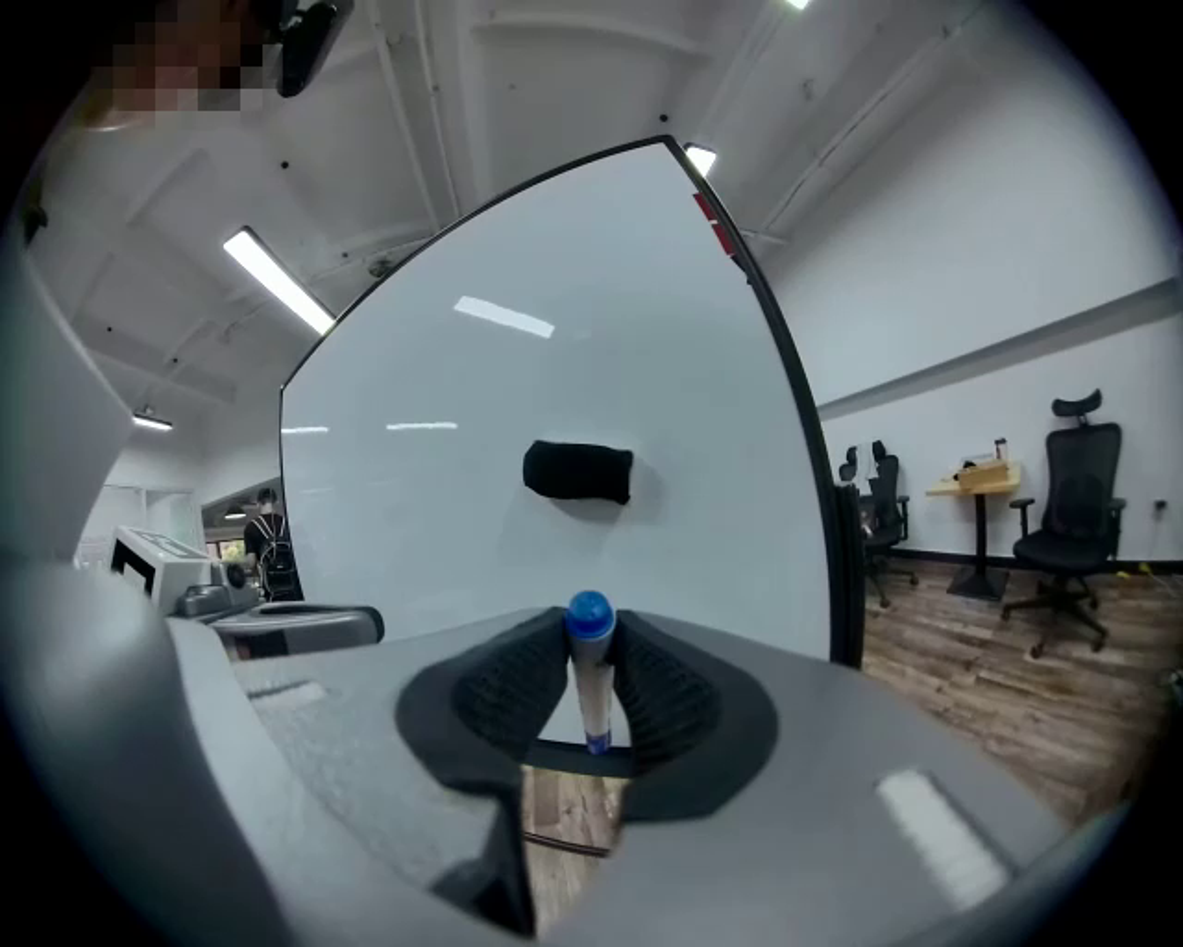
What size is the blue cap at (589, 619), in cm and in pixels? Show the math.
Real span ≈ 1.4 cm
Edge pixels: (589, 590), (589, 637)
Span in the image = 637 − 590 = 47 px
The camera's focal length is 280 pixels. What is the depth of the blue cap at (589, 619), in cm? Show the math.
Depth = focal length × real span / span in the image = 280 × 1.4 / 47 = 8.3 cm
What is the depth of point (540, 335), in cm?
33.6
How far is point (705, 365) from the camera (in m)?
0.283
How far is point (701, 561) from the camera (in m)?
0.284
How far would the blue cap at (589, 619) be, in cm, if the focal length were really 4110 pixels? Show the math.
Depth = focal length × real span / span in the image = 4110 × 1.4 / 47 = 122.4 cm
